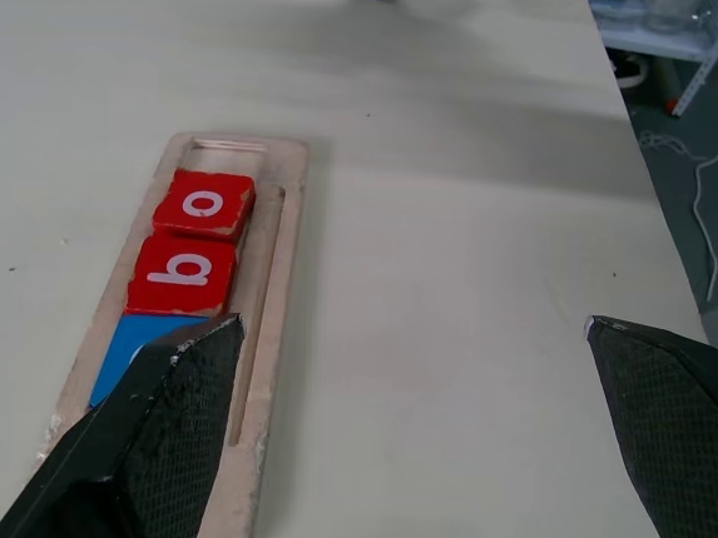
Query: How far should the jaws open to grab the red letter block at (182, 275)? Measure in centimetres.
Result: 3.1 centimetres.
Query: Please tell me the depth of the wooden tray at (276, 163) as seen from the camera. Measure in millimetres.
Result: 202 millimetres.
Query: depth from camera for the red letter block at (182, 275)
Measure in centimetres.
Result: 16.3 centimetres.
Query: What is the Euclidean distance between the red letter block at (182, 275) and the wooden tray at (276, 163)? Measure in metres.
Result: 0.066 metres.
